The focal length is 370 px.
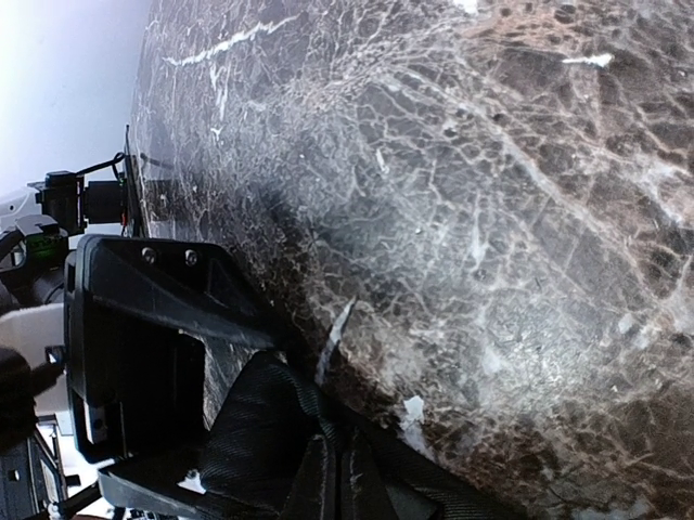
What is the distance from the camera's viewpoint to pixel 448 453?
0.235ft

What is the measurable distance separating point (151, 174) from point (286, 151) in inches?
11.18

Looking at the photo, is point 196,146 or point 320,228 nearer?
point 320,228

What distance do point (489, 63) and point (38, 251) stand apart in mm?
267

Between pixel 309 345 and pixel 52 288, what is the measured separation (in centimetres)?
16.5

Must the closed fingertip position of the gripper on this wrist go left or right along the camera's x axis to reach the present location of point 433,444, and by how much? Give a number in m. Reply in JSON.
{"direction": "right", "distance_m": 0.021}

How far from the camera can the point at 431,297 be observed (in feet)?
0.24

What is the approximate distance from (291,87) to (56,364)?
0.15m

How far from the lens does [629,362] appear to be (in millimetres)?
43

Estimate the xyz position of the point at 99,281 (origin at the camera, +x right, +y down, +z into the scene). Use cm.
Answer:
(-8.4, 0.7, 11.2)

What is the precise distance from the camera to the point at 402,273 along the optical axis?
0.264ft

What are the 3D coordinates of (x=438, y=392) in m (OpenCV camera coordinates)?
(0.022, 0.028, 0.074)

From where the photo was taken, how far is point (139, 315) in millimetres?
111

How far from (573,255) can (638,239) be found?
0.01m

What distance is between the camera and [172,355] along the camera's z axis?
0.520 feet

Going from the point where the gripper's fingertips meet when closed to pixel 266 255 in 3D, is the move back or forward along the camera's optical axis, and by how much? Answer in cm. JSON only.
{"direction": "forward", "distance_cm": 4.0}

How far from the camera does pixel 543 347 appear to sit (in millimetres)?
55

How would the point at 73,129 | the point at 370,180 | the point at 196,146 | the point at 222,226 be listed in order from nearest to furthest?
the point at 370,180 → the point at 222,226 → the point at 196,146 → the point at 73,129

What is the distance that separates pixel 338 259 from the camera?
0.10 m

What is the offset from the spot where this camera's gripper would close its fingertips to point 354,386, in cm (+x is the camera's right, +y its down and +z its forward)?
(0.4, -1.8, 0.4)

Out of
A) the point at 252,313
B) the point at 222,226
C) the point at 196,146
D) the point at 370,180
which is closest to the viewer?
the point at 370,180

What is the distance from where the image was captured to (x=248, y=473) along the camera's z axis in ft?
0.29

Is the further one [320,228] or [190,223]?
[190,223]

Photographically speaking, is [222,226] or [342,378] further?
[222,226]

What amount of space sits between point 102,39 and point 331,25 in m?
0.62

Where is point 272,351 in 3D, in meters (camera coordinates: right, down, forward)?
(-0.019, 0.028, 0.110)

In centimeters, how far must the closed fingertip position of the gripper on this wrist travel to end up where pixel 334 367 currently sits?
2.4
